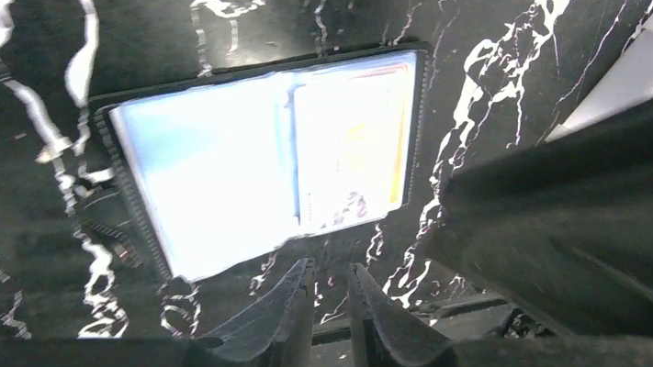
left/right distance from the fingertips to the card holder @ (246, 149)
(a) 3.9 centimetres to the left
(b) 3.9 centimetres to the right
a
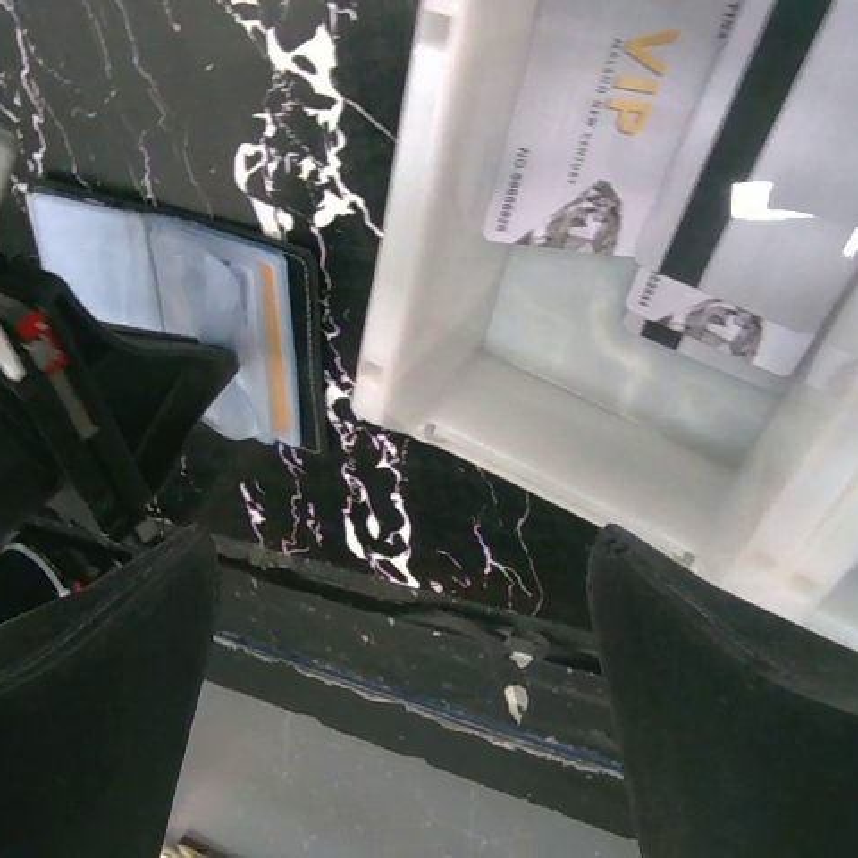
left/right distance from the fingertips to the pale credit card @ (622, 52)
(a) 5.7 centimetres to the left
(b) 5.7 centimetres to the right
b
